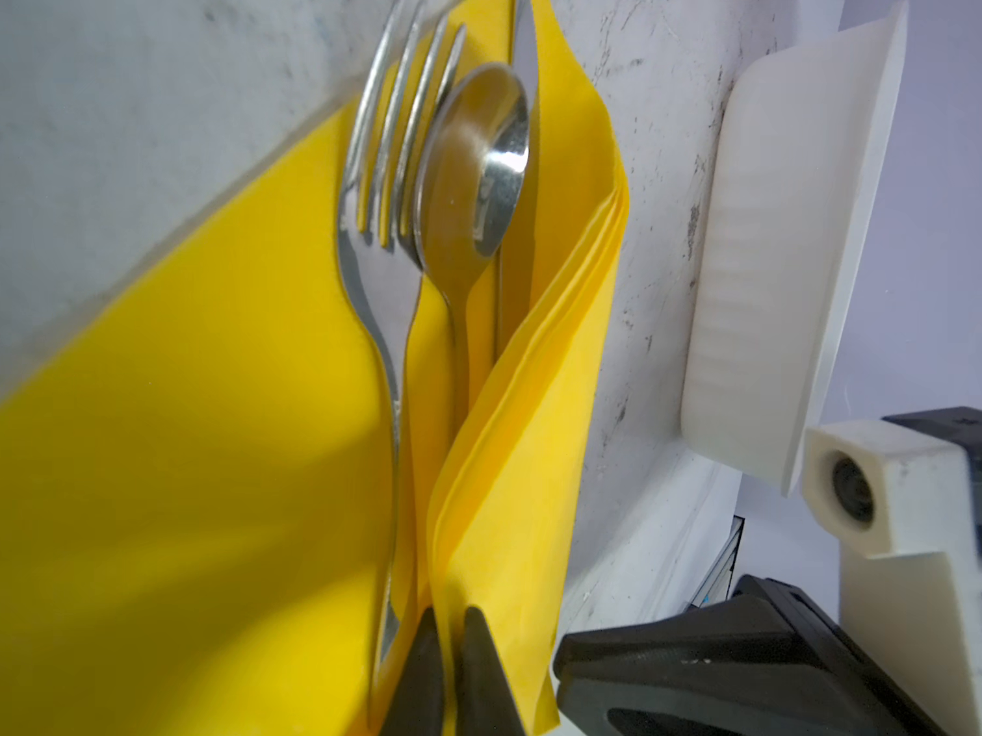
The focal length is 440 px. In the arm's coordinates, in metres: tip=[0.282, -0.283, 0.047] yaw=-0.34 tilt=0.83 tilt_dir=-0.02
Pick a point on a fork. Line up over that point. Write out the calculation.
Fork: at (380, 271)
Going straight down, the gripper lands at: (372, 576)
Offset right in the picture ~ 0.003 m
Offset up in the picture ~ 0.071 m
Picture right, in the arm's axes = (cos(yaw), sin(yaw)) = (cos(-0.34), sin(-0.34)) = (0.943, -0.333)
Picture up, in the arm's axes = (-sin(yaw), cos(yaw)) = (0.333, 0.943)
Move = offset right * picture right + offset up * picture up = 0.003 * (0.943, -0.333) + 0.071 * (0.333, 0.943) = (0.026, 0.066) m
Target = tip + move = (0.282, -0.283) + (0.026, 0.066) = (0.308, -0.217) m
Length of the move = sqrt(0.026**2 + 0.066**2) = 0.071 m
Lined up before the move (within 0.02 m)? 0.071 >= 0.02, so no
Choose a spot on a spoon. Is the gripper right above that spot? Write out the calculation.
Spoon: at (471, 171)
Going straight down, the gripper lands at: (372, 576)
Offset right in the picture ~ 0.019 m
Offset up in the picture ~ 0.091 m
Picture right, in the arm's axes = (cos(yaw), sin(yaw)) = (cos(-0.34), sin(-0.34)) = (0.943, -0.333)
Picture up, in the arm's axes = (-sin(yaw), cos(yaw)) = (0.333, 0.943)
Move = offset right * picture right + offset up * picture up = 0.019 * (0.943, -0.333) + 0.091 * (0.333, 0.943) = (0.048, 0.079) m
Target = tip + move = (0.282, -0.283) + (0.048, 0.079) = (0.330, -0.204) m
Length of the move = sqrt(0.048**2 + 0.079**2) = 0.092 m
Lined up (within 0.02 m)? 0.092 >= 0.02, so no
